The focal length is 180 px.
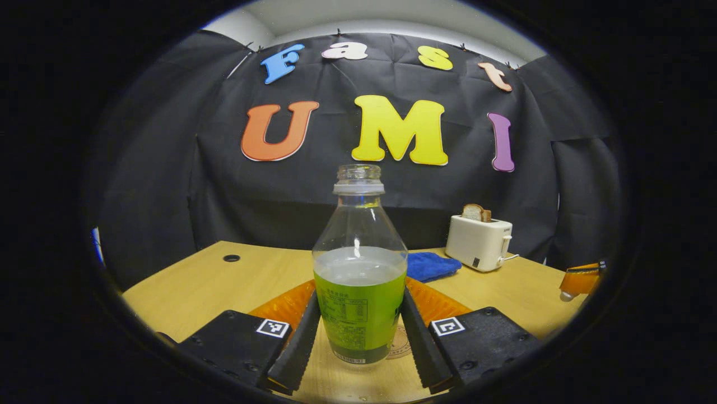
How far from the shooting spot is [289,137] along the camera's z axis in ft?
1.67

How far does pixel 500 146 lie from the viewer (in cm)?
50.5

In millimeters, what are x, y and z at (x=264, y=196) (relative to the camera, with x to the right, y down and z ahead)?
(-286, -31, 494)

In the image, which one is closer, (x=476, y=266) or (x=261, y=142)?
(x=476, y=266)

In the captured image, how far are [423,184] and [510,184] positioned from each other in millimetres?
403

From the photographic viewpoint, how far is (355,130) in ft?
1.68

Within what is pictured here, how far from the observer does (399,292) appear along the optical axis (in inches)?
3.81

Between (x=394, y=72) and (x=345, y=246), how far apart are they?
2.513 ft

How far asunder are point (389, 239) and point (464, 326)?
0.07 m

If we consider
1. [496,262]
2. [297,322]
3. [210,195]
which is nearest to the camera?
[297,322]

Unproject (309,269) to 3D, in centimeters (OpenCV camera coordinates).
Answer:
(-11.2, 16.7, 37.7)

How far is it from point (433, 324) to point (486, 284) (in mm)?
368

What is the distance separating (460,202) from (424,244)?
204 millimetres

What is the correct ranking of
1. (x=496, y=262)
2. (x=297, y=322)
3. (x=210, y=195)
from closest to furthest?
(x=297, y=322) < (x=496, y=262) < (x=210, y=195)

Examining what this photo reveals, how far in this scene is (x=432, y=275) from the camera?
0.32m

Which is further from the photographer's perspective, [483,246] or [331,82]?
[331,82]

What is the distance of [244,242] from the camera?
0.51 metres

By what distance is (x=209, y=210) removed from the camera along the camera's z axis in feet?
1.59

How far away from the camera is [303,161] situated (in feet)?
1.66

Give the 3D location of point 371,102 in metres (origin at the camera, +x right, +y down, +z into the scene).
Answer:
(0.043, -0.388, 0.507)

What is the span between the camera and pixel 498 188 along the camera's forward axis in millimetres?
530

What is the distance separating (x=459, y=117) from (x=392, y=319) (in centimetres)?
71.7
